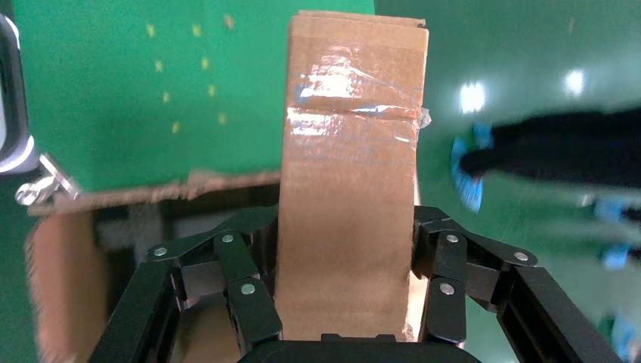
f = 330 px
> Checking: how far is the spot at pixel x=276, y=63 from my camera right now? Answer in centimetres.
61.0 centimetres
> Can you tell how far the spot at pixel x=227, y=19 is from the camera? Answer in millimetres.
583 millimetres
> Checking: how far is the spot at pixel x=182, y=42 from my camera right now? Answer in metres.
0.570 metres
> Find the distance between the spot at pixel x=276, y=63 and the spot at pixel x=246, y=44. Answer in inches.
2.4 inches
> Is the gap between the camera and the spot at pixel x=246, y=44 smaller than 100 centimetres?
yes
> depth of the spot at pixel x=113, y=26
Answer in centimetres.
54.5 centimetres
